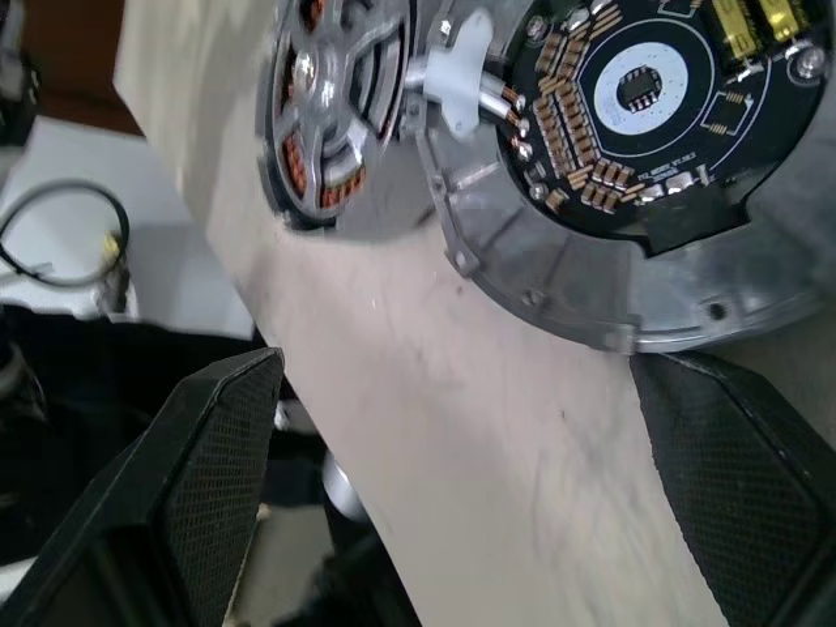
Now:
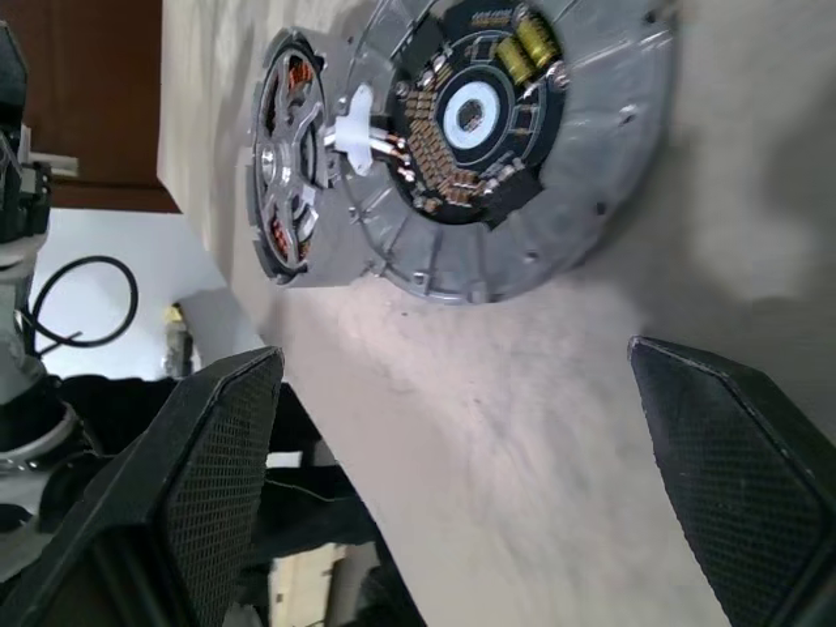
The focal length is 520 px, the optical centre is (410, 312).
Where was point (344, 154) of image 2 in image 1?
[435, 104]
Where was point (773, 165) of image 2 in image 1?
out of view
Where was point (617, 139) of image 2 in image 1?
out of view
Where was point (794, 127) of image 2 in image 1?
out of view
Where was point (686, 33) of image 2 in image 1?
out of view
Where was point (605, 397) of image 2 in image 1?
hidden
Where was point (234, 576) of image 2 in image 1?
on the gripper
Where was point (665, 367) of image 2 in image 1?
on the gripper
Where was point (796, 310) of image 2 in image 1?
out of view
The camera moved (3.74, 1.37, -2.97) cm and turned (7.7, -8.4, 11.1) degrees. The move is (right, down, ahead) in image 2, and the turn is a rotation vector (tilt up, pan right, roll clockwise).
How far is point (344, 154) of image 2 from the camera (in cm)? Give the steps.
Match in image 1: (435, 104)
Lens distortion: small
Corrected for the turn = (435, 104) rotated by (-7.7, 8.4, -11.1) degrees = (476, 171)
Shift in x = 476 - 344 = 132 px
Pixels from centre = 476 - 410 = 66 px
Depth = (focal length * move right - pixels from centre * move ahead) / shift = (520 * 3.74 - 66 * (-2.97)) / 132 = (1944.8 - (-196.02)) / 132 = 2140.82 / 132 = 16.2 cm
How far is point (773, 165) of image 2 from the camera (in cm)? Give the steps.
Match in image 1: out of view, so can't triangulate
Depth by eye ≈ 8.5 cm
